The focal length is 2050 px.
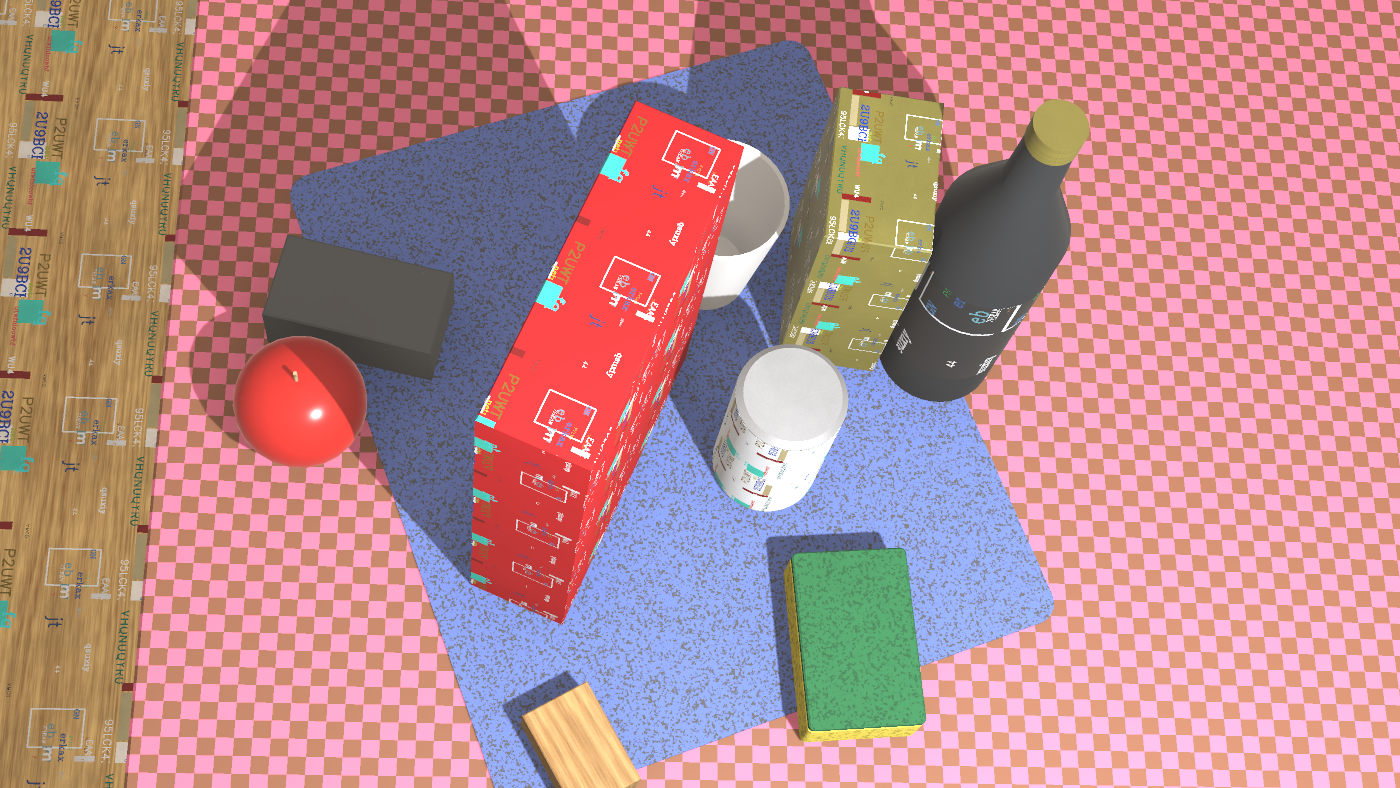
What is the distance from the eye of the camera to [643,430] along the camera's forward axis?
1216 mm

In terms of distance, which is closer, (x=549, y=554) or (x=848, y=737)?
(x=549, y=554)

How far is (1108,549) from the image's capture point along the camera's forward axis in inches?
51.27

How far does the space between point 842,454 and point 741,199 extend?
0.571 feet

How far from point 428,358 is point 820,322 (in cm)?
24.2

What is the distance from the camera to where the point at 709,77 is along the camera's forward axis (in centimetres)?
139.2

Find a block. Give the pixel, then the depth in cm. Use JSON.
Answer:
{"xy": [361, 305], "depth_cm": 125.4}

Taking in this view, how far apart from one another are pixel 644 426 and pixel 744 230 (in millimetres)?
180

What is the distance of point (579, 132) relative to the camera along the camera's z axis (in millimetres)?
1366

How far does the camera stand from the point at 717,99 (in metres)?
1.39

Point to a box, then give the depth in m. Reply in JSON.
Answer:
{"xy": [862, 226], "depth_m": 1.160}

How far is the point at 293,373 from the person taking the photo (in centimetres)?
119.6

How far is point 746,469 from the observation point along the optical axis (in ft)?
4.02

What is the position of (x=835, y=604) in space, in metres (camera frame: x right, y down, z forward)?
(0.081, 0.126, 1.228)

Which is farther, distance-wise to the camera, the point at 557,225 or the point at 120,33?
the point at 120,33

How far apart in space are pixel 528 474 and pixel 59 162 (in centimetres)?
144.2

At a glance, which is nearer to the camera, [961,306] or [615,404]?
[615,404]

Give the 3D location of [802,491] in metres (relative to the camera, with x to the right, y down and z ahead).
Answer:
(0.063, 0.060, 1.264)

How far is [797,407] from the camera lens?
1.18 meters
